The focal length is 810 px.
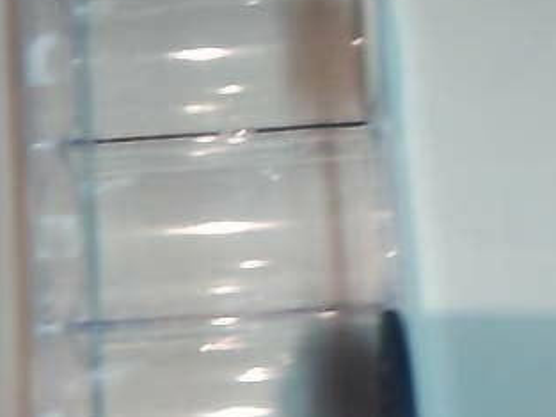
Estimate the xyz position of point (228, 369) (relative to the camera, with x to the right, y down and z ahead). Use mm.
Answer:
(-11, 36, 178)

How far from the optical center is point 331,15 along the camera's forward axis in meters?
0.193

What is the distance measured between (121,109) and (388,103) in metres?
0.062

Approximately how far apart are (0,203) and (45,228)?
1.2 centimetres

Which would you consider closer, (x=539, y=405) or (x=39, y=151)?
(x=539, y=405)

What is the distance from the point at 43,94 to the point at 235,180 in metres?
0.050

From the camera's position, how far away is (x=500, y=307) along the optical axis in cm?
17.6

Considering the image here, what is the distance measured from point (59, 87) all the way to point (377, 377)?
0.329ft

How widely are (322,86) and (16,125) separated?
0.072 meters

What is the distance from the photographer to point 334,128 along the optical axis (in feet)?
0.613

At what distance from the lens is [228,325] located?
18.0 cm

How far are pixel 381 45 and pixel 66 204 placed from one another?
0.268ft

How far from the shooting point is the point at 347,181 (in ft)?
0.603

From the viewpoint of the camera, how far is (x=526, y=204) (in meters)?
0.181

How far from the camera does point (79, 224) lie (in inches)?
7.42

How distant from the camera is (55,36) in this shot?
19.9 centimetres

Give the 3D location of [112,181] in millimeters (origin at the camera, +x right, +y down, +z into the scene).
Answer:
(-38, -6, 189)

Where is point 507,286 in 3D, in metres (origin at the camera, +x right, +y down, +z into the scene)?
(0.051, 0.017, 0.177)

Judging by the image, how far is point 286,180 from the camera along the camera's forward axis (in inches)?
7.30
